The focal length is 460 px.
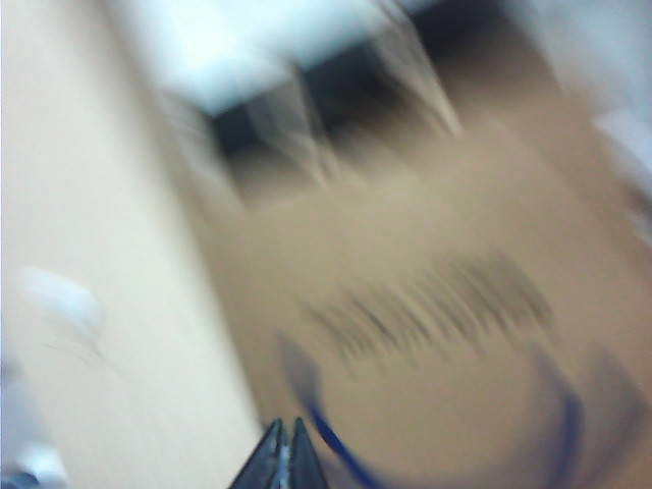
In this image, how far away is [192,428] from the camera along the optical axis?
1.140 feet

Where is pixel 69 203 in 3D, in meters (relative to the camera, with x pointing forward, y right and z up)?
(0.330, -0.185, 0.028)

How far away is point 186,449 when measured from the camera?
35.1cm

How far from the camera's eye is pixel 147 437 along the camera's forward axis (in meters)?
0.358

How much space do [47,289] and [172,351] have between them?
105mm

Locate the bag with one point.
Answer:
[438,336]

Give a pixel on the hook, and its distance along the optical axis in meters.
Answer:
[62, 302], 0.346 meters

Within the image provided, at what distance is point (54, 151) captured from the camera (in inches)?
12.73

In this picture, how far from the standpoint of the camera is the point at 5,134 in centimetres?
32.3

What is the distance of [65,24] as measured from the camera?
307 millimetres

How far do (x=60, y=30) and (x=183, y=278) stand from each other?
0.604ft

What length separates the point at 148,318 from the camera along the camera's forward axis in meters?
0.338

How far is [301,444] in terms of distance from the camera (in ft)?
0.280

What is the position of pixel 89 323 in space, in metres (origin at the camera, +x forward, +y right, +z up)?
(0.346, -0.180, -0.060)
